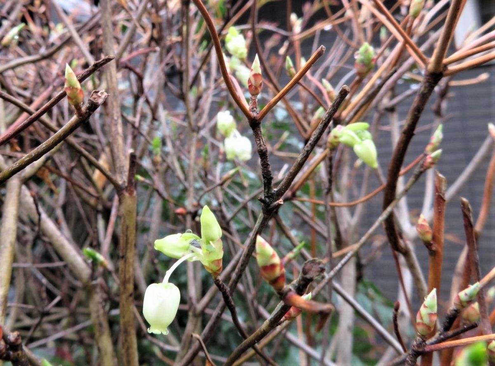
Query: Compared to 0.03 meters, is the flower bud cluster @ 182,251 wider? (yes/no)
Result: No
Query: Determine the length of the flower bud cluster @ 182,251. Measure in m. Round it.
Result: 0.02
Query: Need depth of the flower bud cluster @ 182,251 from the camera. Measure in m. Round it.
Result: 0.08
